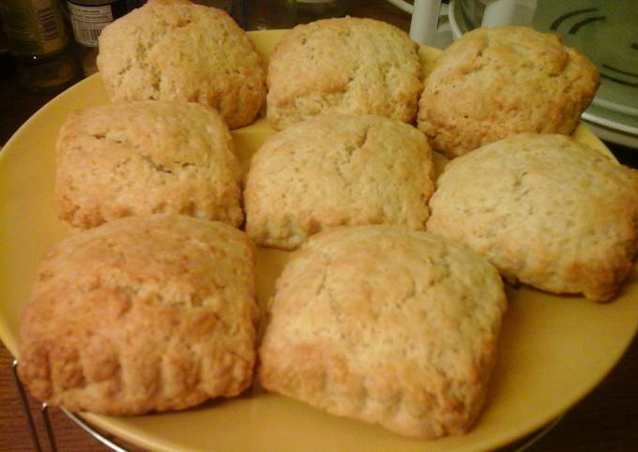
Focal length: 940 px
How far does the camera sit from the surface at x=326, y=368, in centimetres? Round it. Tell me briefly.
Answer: About 30 cm from the camera.
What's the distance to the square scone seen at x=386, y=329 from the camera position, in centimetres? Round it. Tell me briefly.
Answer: Estimated at 30 cm.
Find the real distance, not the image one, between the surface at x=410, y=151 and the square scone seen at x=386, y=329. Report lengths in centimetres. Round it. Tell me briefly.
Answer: 10 cm
